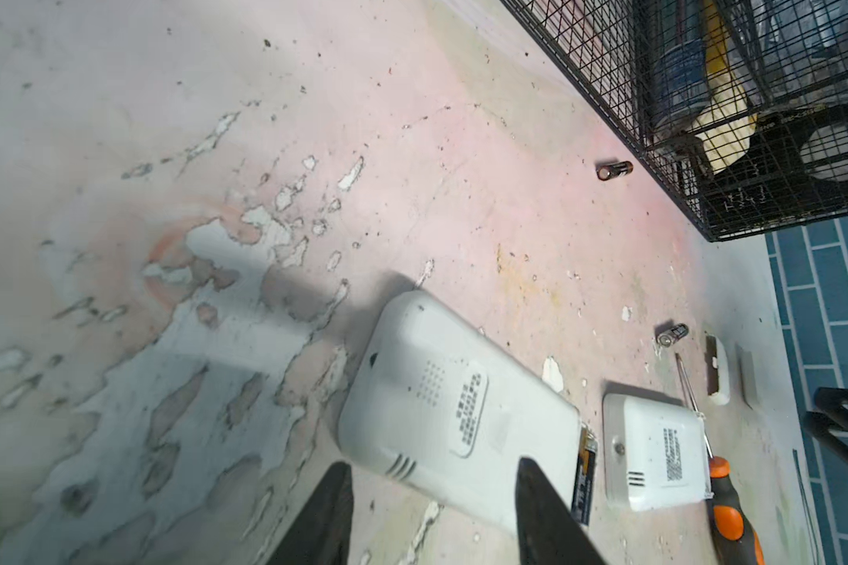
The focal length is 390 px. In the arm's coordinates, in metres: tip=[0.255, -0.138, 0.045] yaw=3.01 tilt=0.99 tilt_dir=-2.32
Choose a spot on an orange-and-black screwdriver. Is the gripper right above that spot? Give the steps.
Orange-and-black screwdriver: pixel (736, 537)
Where the gripper would land: (365, 462)
Gap right in the picture ≈ 0.301 m
Gap up in the picture ≈ -0.082 m
Picture right, in the arm's axes = (cos(yaw), sin(yaw)) = (cos(3.01), sin(3.01)) = (-0.991, 0.131)
Picture up, in the arm's axes = (-sin(yaw), cos(yaw)) = (-0.131, -0.991)
Move = gap right × picture right + gap up × picture up = 0.301 × (-0.991, 0.131) + (-0.082) × (-0.131, -0.991) = (-0.288, 0.121) m
New position = tip + move = (0.255, -0.138) + (-0.288, 0.121) = (-0.033, -0.017) m
Distance to move = √((-0.288)² + 0.121²) = 0.312 m
Lined up (within 0.02 m)? 0.312 ≥ 0.02, so no
